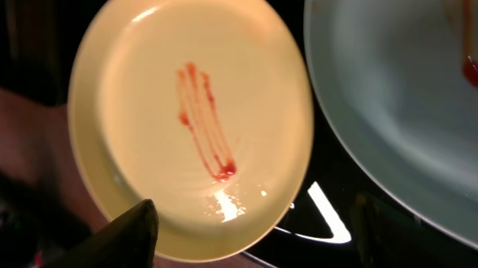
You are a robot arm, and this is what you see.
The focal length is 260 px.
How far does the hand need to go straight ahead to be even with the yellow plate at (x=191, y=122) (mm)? Approx. 98 mm.
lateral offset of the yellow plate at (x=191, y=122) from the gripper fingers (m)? 0.041 m left.
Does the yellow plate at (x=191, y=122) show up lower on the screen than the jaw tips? No.
